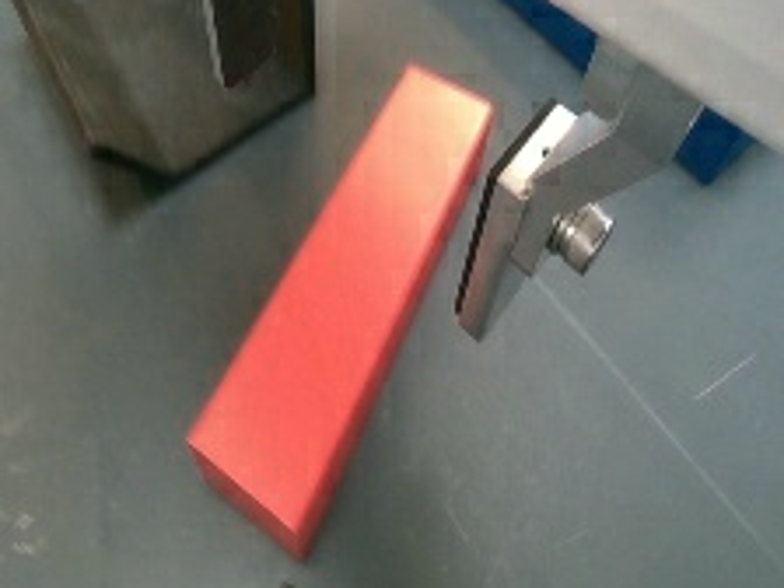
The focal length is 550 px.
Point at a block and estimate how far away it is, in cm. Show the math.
Location: (278, 435)
Edges: (284, 280), (399, 331)
Size in the image = √((399 - 284)² + (331 - 280)²) = 126 px
True size ≈ 4.1 cm
Depth = focal length · true size / size in the image = 550 · 4.1 / 126 = 17.9 cm
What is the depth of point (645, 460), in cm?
18.5
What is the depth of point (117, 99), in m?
0.245
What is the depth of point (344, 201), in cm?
20.4
